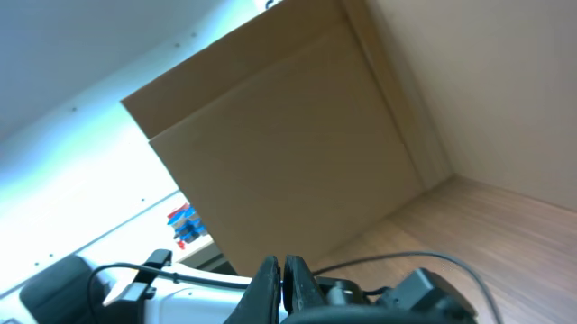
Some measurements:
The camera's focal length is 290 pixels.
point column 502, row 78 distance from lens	0.615 m
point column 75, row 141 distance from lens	1.372 m
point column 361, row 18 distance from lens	0.848 m
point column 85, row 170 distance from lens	1.404 m
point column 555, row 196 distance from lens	0.653 m
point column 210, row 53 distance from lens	0.791 m
